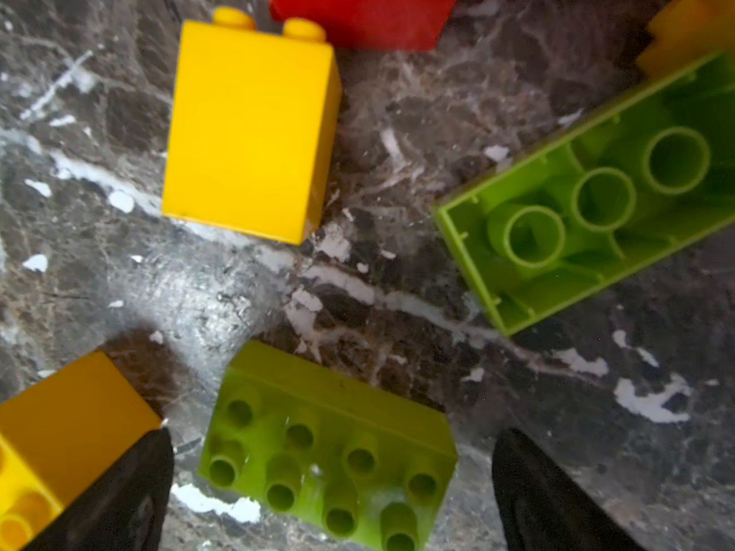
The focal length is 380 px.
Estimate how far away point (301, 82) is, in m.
0.08
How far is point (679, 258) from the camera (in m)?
0.10
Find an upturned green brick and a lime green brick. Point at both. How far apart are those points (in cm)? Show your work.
Upturned green brick: pixel (609, 190), depth: about 8.6 cm
Lime green brick: pixel (327, 457), depth: about 9.6 cm
Offset in the image plane: about 9.0 cm
Depth offset = 9.6 - 8.6 = 1.0 cm
Total distance = sqrt(offset in the image plane^2 + depth offset^2) = sqrt(9.0^2 + 1.0^2) = 9.1 cm
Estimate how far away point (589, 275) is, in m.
0.09
